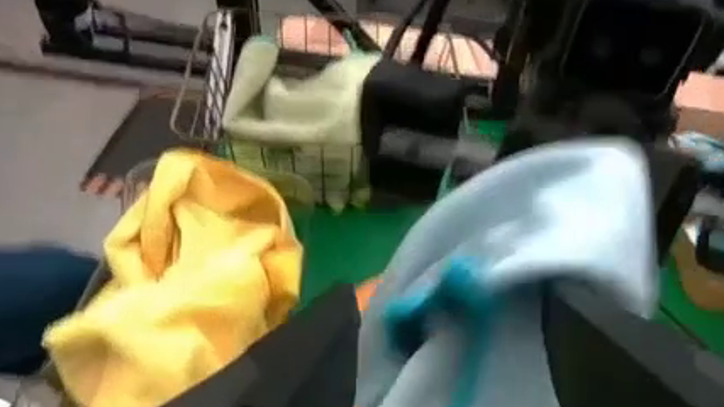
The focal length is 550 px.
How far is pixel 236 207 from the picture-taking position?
1.616 feet

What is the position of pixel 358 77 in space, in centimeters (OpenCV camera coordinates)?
(-0.2, -13.5, 59.9)

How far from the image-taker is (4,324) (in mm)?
712

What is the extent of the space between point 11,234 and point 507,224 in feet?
5.785

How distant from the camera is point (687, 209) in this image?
19.7cm

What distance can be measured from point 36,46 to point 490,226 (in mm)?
2458

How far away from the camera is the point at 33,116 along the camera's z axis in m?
1.896

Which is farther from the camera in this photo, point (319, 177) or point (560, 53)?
point (319, 177)

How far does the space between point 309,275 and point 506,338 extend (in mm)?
448

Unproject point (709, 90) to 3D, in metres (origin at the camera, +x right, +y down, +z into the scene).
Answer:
(0.523, -0.170, 0.798)

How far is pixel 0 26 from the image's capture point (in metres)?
2.231

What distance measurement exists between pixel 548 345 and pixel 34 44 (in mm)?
2494

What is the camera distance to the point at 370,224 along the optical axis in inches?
23.73

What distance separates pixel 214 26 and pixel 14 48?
1879mm

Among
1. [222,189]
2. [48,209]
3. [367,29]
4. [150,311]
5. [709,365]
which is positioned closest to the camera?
[709,365]

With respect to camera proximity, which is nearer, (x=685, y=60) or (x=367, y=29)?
(x=685, y=60)

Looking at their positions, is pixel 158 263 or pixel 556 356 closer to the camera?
pixel 556 356

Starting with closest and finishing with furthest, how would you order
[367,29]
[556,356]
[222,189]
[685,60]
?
[556,356] < [685,60] < [222,189] < [367,29]

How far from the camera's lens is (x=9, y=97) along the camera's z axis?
76.77 inches

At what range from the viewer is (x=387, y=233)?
59.6 cm

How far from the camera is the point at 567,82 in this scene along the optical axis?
8.49 inches

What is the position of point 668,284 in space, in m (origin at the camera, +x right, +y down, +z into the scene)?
(0.330, 0.087, 0.568)

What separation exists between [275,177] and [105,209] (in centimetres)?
125.0
